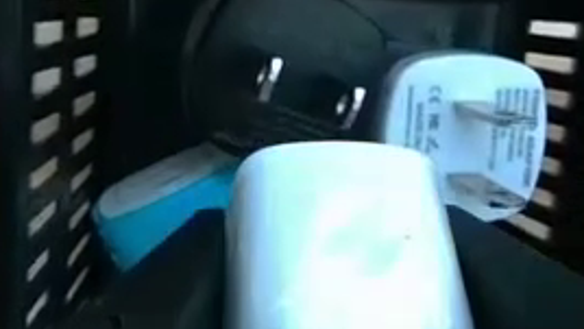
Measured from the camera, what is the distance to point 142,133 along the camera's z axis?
14.4cm

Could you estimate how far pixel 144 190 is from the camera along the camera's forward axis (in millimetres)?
123

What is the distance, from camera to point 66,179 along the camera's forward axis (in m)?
0.118

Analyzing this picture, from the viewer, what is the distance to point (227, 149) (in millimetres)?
123

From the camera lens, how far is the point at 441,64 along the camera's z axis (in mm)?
118

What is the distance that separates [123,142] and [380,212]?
0.237 ft

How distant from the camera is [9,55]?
0.291 ft

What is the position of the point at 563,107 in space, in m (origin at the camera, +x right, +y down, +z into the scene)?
(0.054, -0.011, 0.143)

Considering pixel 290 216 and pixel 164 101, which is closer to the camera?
pixel 290 216

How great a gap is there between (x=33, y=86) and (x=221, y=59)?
0.098ft

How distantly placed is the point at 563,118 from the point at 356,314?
0.082 meters

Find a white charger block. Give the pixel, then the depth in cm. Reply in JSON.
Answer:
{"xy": [343, 262], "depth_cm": 8.4}

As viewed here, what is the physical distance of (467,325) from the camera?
3.40 inches

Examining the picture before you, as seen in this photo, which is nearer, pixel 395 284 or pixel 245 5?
pixel 395 284

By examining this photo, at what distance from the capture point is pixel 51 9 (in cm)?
10.3

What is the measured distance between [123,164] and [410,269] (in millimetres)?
78

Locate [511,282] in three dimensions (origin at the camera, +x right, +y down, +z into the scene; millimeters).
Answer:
(24, 13, 80)

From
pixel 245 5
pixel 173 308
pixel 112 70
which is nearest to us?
pixel 173 308

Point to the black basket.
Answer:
(86, 66)
